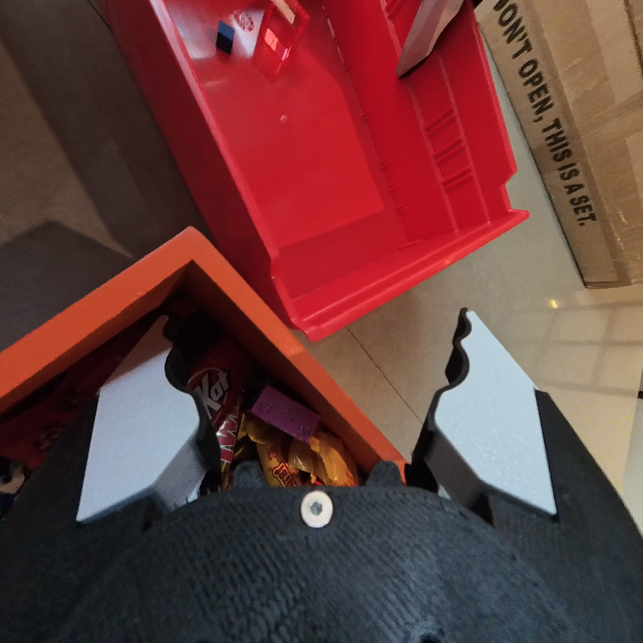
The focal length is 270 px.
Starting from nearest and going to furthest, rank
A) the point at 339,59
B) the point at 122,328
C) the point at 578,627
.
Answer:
the point at 578,627, the point at 122,328, the point at 339,59

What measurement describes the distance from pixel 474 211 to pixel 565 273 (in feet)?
1.38

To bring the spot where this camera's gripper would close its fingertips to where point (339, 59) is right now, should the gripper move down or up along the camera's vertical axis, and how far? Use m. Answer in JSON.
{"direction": "up", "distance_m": 0.224}

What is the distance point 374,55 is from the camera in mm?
226

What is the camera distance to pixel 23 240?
5.46 inches

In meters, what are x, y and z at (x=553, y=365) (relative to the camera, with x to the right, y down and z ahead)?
(0.380, 0.072, 0.443)

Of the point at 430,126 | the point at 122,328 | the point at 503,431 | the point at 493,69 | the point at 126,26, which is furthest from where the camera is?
the point at 493,69

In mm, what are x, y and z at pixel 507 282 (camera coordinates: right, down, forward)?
(266, -55, 386)

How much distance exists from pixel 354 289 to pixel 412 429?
18.4 centimetres

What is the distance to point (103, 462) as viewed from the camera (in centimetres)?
6.2

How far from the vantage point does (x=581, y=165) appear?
417 millimetres

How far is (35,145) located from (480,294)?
0.42 metres

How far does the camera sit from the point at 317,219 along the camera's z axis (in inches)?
8.88

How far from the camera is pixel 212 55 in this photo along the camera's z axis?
188mm

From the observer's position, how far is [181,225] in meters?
0.18

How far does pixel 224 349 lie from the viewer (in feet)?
0.48

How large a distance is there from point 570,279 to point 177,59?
0.66m

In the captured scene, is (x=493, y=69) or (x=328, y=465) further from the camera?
(x=493, y=69)

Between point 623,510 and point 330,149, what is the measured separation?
267mm

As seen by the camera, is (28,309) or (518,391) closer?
(518,391)

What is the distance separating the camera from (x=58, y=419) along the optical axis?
0.10m

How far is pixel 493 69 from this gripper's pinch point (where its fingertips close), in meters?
0.52

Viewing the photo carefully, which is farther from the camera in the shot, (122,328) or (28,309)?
(28,309)

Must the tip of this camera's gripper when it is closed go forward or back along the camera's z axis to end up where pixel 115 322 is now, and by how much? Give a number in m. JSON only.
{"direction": "back", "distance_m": 0.068}

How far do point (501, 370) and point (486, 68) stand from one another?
223 millimetres

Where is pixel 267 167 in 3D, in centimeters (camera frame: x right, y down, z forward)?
(-4.1, -11.7, 20.5)

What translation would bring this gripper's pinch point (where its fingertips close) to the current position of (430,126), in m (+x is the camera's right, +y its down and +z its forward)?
(0.092, -0.149, 0.071)
